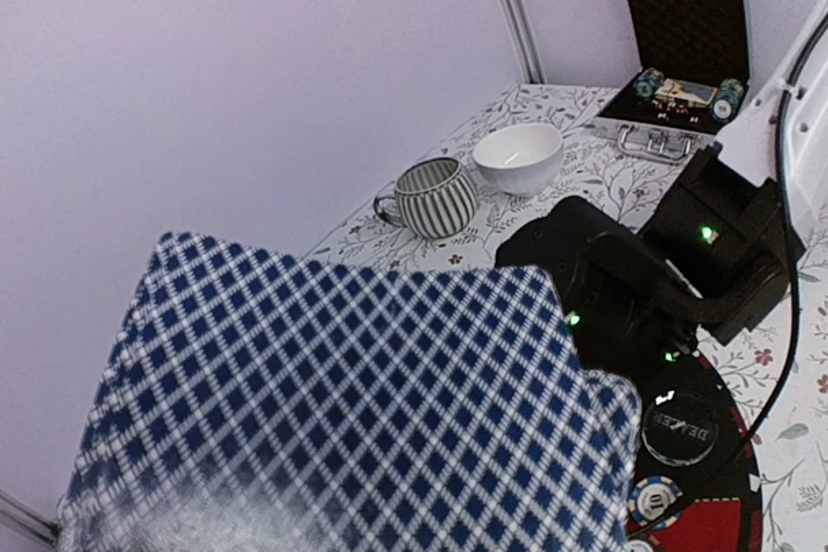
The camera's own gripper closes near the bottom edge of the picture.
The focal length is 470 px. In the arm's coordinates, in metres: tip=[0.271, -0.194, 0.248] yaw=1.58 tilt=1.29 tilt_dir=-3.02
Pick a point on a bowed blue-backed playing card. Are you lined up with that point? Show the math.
Bowed blue-backed playing card: at (330, 450)
Where the gripper would land if lowered straight down: (389, 539)
Gap right in the picture ≈ 0.013 m (measured parallel to the ground, though from here the point appears left of the landing spot)
Gap up in the picture ≈ -0.007 m (measured parallel to the ground, though from here the point appears above the landing spot)
Picture right, in the arm's axes = (cos(yaw), sin(yaw)) = (cos(1.58), sin(1.58)) = (-0.009, 1.000)
Picture up, in the arm's axes = (-sin(yaw), cos(yaw)) = (-1.000, -0.009)
Move = gap right × picture right + gap up × picture up = 0.013 × (-0.009, 1.000) + (-0.007) × (-1.000, -0.009) = (0.007, 0.013) m
Target = tip + move = (0.271, -0.194) + (0.007, 0.013) = (0.278, -0.181) m
Distance to move = √(0.007² + 0.013²) = 0.015 m
Lined up (within 0.02 m)? 0.015 < 0.02, so yes
